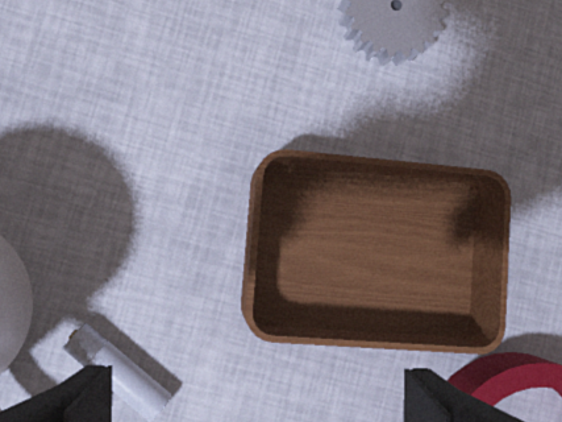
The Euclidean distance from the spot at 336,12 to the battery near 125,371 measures 7.7 inches.
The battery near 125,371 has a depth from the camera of 8.8 inches.
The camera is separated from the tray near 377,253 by 10.0 inches.
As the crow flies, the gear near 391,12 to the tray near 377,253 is 4.6 inches.
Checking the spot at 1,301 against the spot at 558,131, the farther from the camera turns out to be the spot at 558,131.
